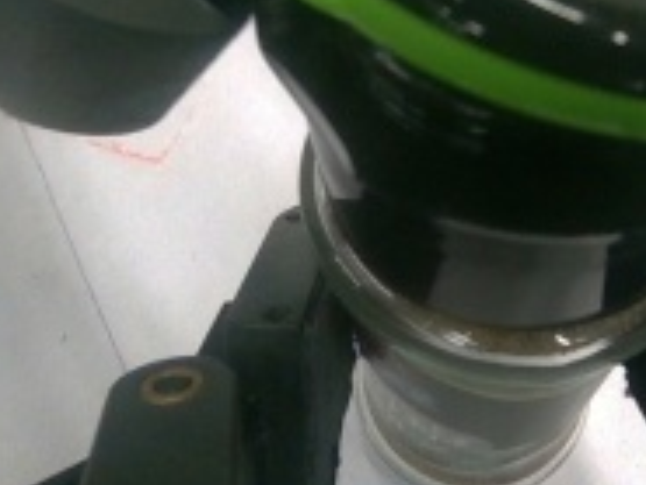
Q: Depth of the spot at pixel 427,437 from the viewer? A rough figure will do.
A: 9 cm
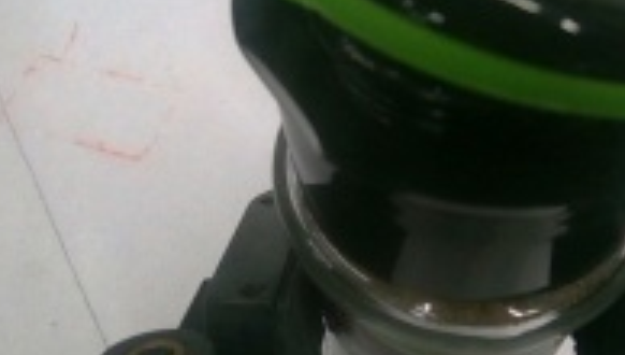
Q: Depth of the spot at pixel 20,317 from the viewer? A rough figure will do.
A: 16 cm
